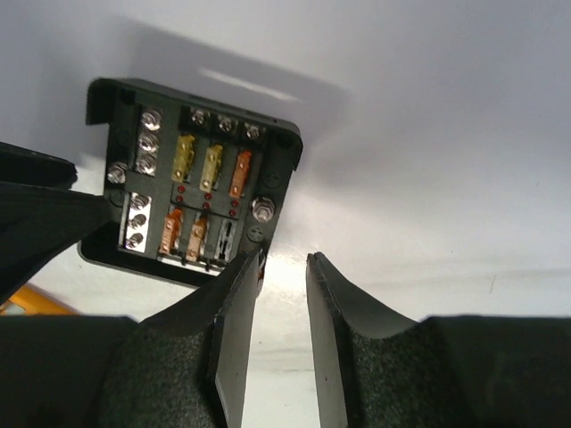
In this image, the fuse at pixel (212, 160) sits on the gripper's left.
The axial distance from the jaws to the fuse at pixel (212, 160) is 3.2 centimetres.
